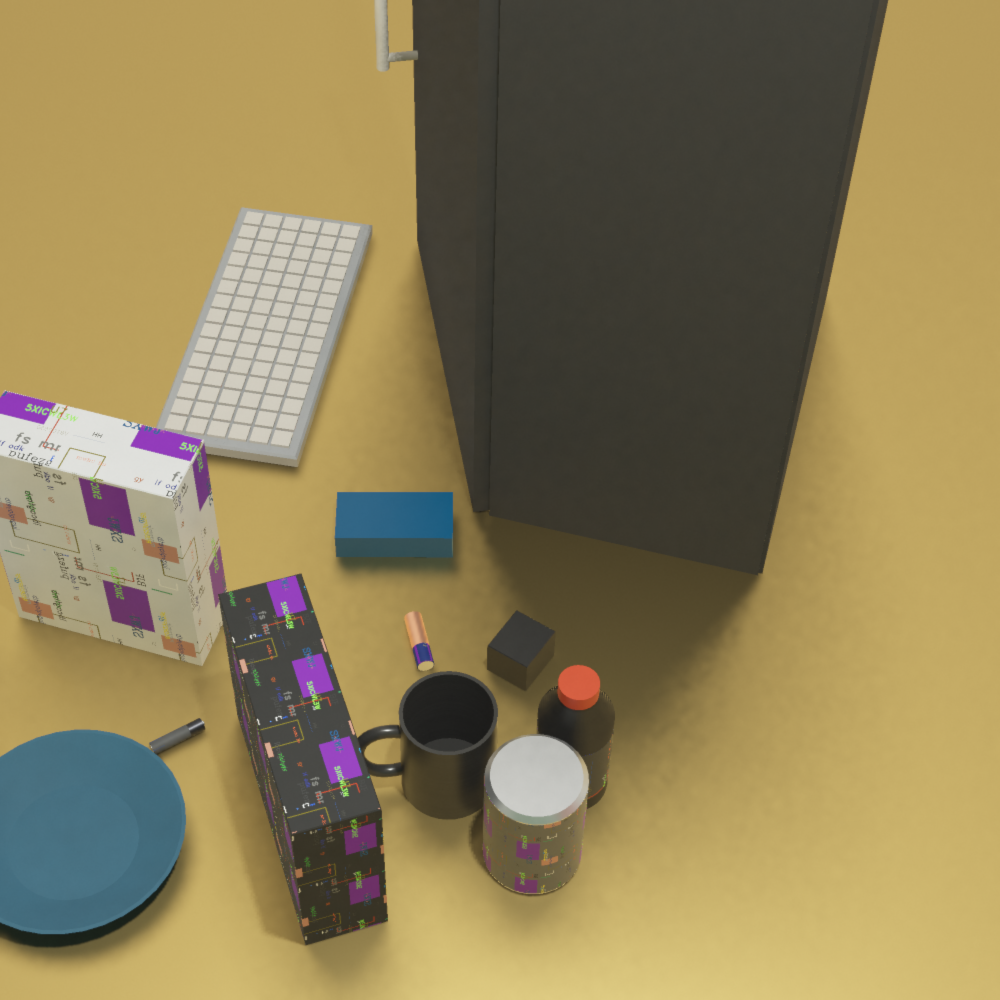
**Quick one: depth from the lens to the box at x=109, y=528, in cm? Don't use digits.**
One hundred forty-four centimetres.

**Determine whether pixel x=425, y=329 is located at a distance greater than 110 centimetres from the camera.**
Yes.

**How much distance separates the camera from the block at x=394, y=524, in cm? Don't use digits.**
One hundred sixty-two centimetres.

